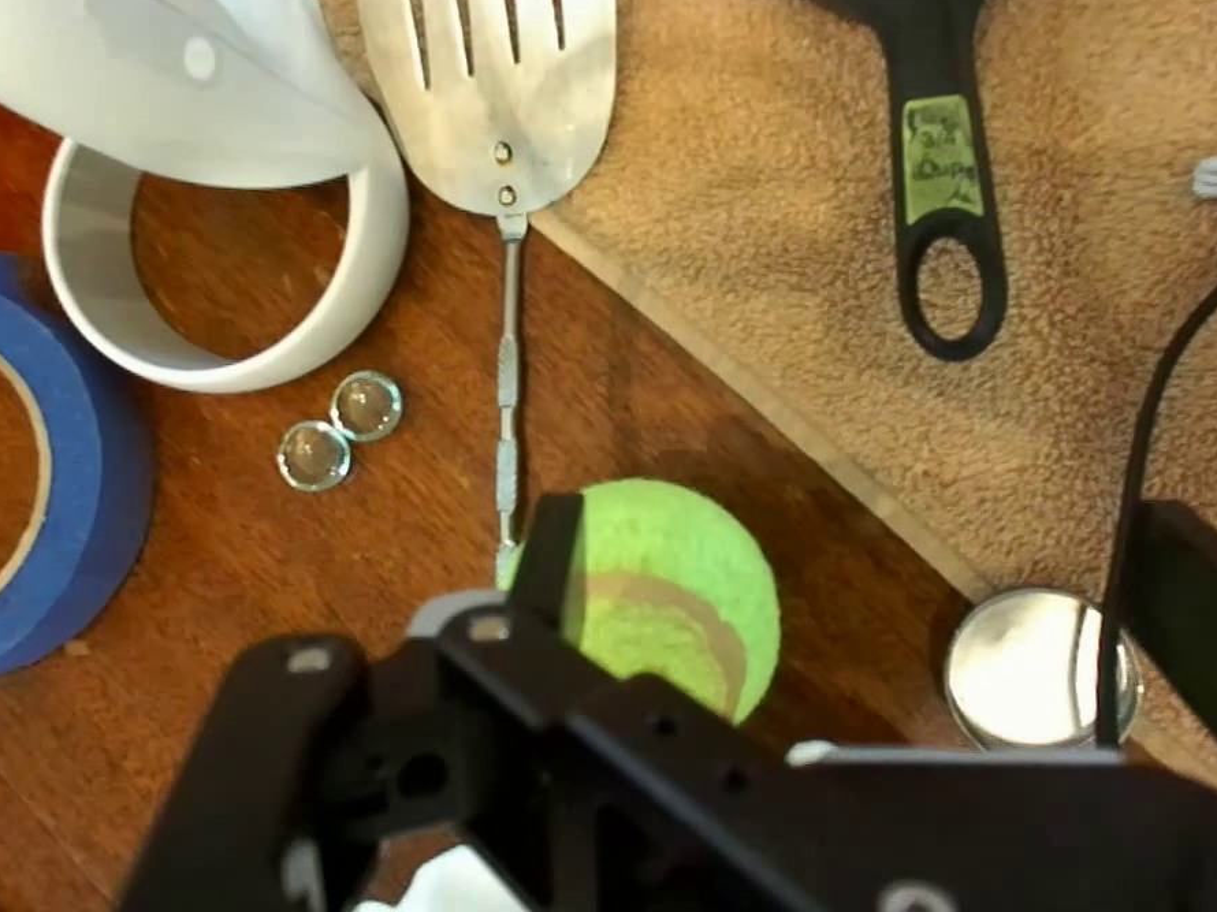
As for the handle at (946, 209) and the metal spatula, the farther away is the metal spatula.
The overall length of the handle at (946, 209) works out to 7.8 centimeters.
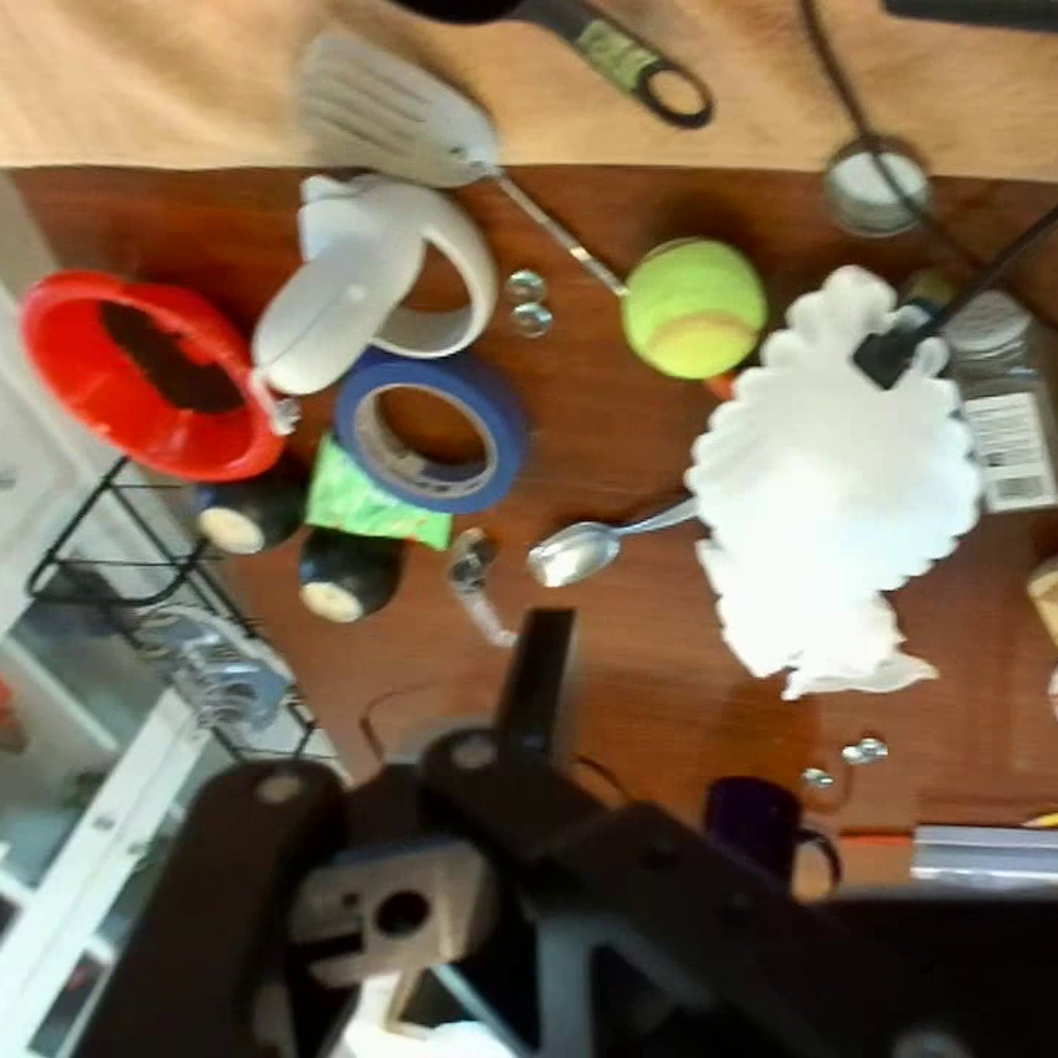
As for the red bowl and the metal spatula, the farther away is the red bowl.
